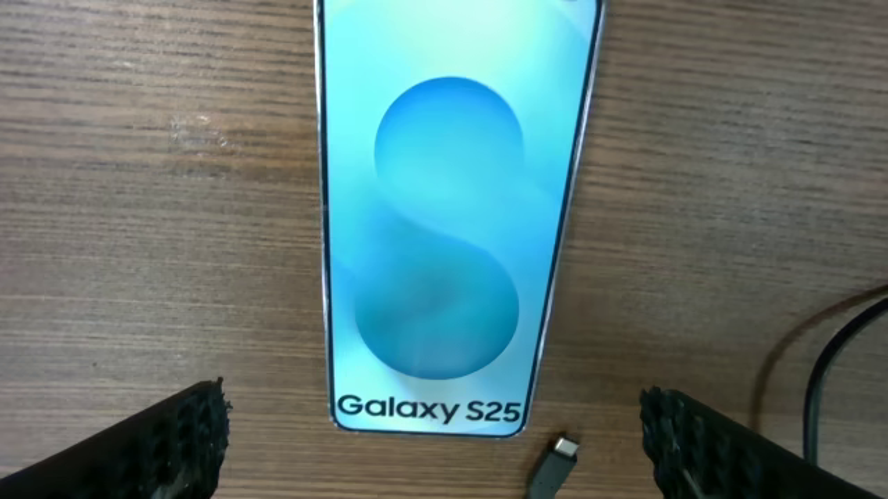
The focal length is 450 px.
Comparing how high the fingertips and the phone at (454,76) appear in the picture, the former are lower.
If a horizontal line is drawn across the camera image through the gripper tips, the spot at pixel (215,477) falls below it.
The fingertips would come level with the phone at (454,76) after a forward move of 2 inches.
